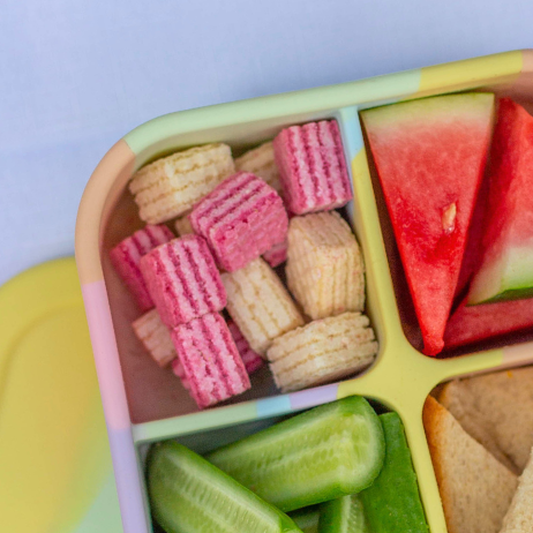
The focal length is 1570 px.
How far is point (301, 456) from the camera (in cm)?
38.5
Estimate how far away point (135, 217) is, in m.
0.41
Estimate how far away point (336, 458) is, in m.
0.38
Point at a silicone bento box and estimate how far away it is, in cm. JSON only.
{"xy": [400, 365], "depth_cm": 39.0}
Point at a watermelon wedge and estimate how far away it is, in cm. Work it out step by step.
Position in the image: (432, 192)
Edges: (429, 354), (432, 97)
Size in pixels = √((432 - 429)² + (354 - 97)²) = 257 px
Actual size ≈ 6.4 cm
Distance = focal length · actual size / size in pixels = 1570 · 6.4 / 257 = 39.1 cm
